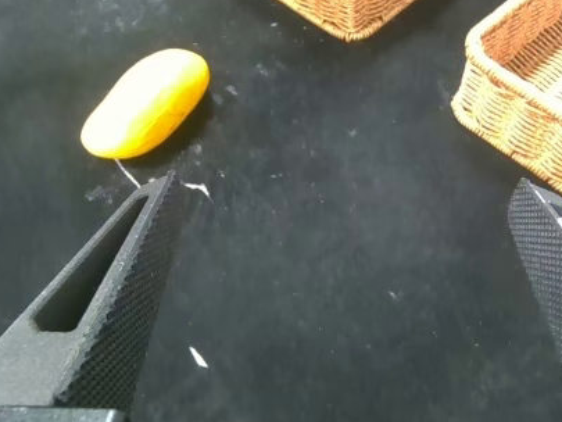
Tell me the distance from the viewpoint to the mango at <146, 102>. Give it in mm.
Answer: approximately 369 mm
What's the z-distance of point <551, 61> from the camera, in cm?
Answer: approximately 36.4 cm
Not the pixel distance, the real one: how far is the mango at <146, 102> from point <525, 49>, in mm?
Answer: approximately 321 mm
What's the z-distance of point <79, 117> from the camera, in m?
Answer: approximately 0.431 m
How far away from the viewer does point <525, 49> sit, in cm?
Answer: approximately 37.1 cm
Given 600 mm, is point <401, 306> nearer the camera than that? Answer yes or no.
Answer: yes
